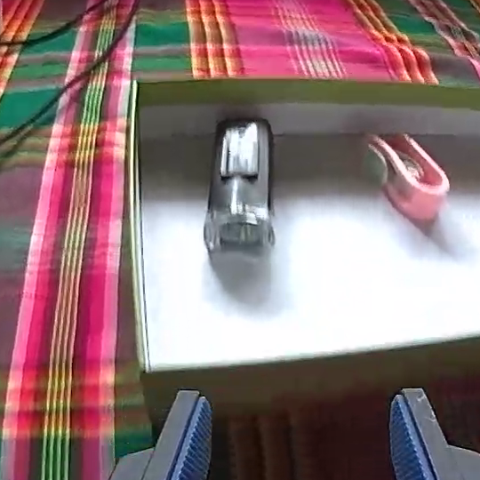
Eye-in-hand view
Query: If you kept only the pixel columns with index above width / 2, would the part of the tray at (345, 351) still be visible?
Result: Yes.
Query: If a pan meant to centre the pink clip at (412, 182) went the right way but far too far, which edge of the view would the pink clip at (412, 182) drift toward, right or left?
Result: Left.
